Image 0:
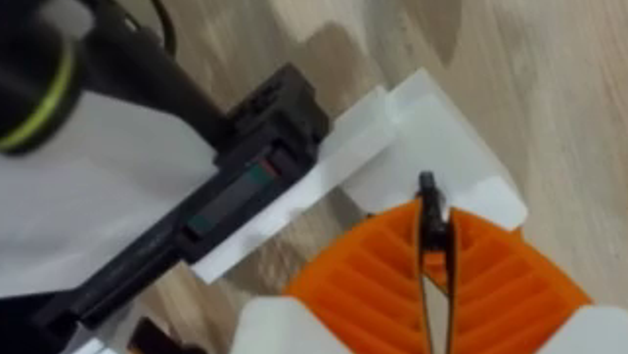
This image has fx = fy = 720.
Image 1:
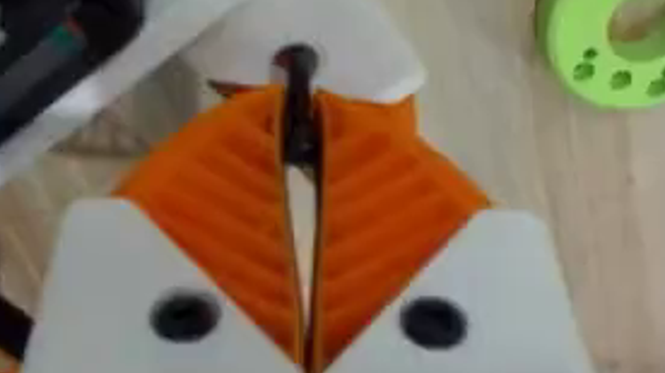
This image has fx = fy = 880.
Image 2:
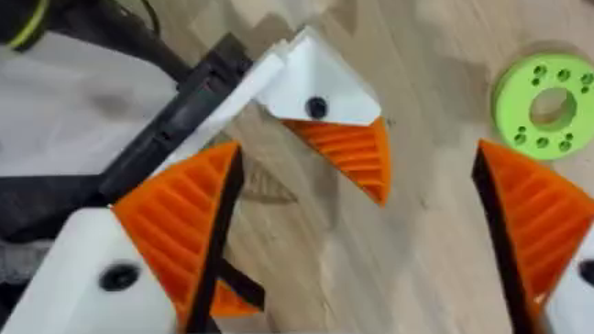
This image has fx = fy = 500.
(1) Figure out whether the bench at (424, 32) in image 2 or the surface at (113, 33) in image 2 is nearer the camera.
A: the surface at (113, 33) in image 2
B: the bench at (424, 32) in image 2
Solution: A
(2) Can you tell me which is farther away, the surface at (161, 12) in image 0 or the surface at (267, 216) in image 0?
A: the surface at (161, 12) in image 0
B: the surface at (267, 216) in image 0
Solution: A
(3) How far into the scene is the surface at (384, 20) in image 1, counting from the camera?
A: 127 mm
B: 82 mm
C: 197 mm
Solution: C
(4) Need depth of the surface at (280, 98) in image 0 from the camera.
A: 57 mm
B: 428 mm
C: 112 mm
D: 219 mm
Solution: D
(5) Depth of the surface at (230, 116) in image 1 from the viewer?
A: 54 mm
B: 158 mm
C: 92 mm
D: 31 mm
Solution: B
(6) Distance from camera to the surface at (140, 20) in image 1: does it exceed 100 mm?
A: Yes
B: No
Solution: A
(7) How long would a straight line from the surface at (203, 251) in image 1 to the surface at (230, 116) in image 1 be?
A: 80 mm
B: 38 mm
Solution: B
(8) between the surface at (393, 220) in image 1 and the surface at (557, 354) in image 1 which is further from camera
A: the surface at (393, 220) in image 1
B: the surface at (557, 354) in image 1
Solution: A
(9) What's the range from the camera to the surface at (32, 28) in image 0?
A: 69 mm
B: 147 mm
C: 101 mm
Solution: C
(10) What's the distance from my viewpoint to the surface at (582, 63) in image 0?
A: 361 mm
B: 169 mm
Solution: A
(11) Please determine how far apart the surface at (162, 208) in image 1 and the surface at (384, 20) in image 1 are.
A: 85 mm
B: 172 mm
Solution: A
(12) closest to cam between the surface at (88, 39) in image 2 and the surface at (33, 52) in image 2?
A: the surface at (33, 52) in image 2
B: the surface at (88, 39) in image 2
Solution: A
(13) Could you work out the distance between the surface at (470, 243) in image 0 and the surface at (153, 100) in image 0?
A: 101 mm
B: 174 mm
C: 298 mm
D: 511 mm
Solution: A
